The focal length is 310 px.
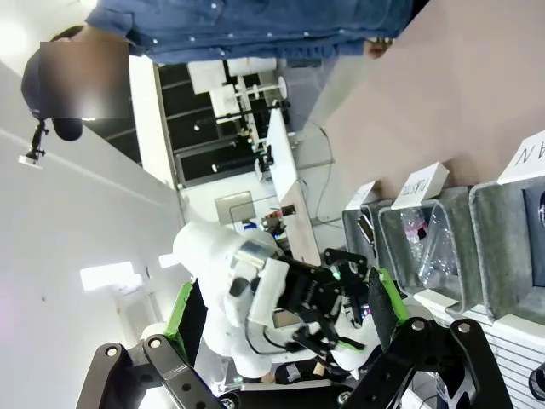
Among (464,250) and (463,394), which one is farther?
(464,250)

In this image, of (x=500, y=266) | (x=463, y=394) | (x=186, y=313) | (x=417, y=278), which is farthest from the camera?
(x=417, y=278)

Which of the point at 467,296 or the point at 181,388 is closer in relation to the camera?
the point at 181,388

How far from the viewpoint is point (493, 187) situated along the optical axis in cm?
35.0

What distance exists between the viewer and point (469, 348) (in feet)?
0.252

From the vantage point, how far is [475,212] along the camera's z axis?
14.10 inches

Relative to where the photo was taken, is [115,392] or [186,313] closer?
[115,392]

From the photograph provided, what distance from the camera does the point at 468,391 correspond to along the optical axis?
6.7cm

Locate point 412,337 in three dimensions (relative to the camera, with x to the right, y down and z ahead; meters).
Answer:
(0.048, 0.041, 0.090)

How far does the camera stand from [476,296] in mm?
429

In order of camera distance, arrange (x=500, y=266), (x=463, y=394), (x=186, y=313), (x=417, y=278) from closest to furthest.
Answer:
(x=463, y=394), (x=186, y=313), (x=500, y=266), (x=417, y=278)

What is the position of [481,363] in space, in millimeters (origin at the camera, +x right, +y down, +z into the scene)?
(65, 45, 70)

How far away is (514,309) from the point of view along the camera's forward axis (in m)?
0.350

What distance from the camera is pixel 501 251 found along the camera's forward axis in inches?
14.11

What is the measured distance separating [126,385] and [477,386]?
0.363 ft

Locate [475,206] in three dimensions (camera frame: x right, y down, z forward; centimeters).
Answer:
(28.3, -0.9, 35.7)

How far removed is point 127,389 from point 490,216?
1.495 feet

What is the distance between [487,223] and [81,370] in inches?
94.82

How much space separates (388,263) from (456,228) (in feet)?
1.041

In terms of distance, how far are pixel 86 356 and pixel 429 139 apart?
7.969 ft

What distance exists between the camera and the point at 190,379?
0.266 ft

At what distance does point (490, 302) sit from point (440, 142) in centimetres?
32.5

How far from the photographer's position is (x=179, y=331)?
4.36 inches
